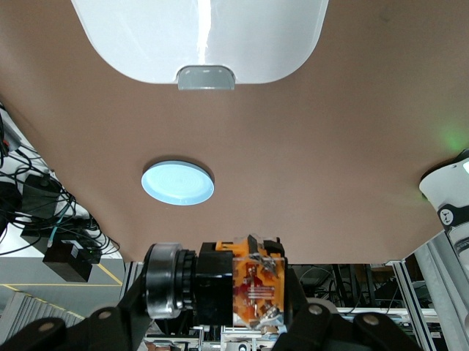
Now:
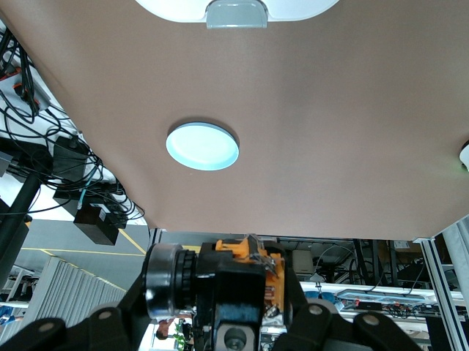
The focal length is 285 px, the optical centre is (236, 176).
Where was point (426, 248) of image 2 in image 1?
[398, 269]
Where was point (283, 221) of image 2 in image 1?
hidden
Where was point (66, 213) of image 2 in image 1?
[35, 251]
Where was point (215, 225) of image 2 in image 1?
hidden
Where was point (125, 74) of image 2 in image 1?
[100, 117]
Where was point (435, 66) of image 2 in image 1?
[390, 110]
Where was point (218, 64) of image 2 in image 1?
[192, 108]
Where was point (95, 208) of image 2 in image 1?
[67, 244]
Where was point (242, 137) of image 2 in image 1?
[217, 173]
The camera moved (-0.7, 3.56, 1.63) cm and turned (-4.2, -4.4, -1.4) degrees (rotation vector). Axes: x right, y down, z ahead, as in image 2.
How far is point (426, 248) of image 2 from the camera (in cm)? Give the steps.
Same point in image 1: (398, 269)
Lens distortion: small
With the camera's turn undone = (398, 269) rotated by (4.2, 4.4, 1.4) degrees = (422, 254)
Parallax in y = 254 - 248 = 6 px, too small to triangulate
Depth by eye ~ 118.7 cm
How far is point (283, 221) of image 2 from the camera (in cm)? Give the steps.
Same point in image 1: hidden, so can't triangulate
Depth by eye ~ 109.6 cm
